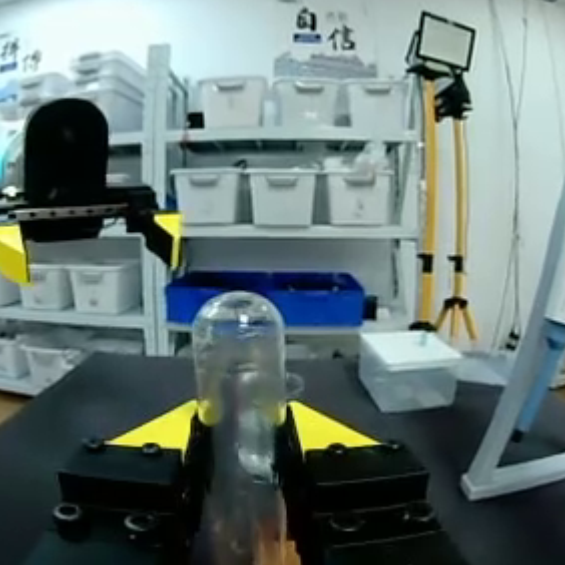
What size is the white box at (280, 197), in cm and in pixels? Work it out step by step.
True size ≈ 25.2 cm
Endpoints: (251, 197), (313, 197)
Apparent size = 313 − 251 = 62 px
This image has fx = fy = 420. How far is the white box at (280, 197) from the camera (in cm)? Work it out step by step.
Distance = focal length × true size ÷ apparent size = 420 × 25.2 ÷ 62 = 170.7 cm
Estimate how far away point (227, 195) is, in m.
1.752
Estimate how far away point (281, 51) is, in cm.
225.4
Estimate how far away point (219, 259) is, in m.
2.361
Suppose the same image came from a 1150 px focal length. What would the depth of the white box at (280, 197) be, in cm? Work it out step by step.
Distance = focal length × true size ÷ apparent size = 1150 × 25.2 ÷ 62 = 467.4 cm
